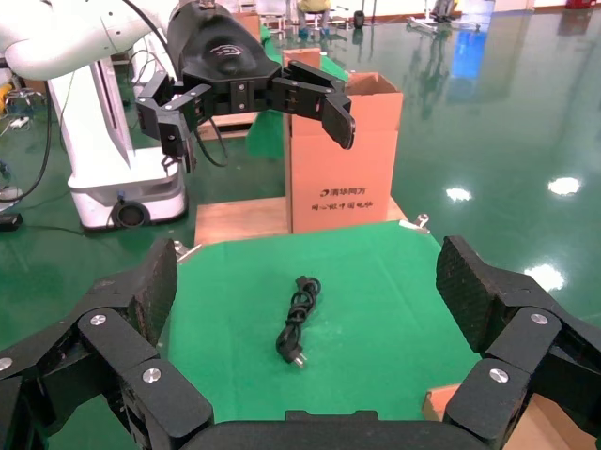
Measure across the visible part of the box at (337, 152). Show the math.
Real size ≈ 41.4 cm
Edges: (285, 152), (394, 152)
Size in the image = 394 − 285 = 109 px
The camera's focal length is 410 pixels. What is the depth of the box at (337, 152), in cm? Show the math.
Distance from the camera = focal length × real size / size in the image = 410 × 41.4 / 109 = 155.7 cm
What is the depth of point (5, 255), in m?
2.21
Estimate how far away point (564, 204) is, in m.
2.26
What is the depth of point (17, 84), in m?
4.71
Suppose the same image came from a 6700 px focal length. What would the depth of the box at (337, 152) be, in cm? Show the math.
Distance from the camera = focal length × real size / size in the image = 6700 × 41.4 / 109 = 2544.8 cm
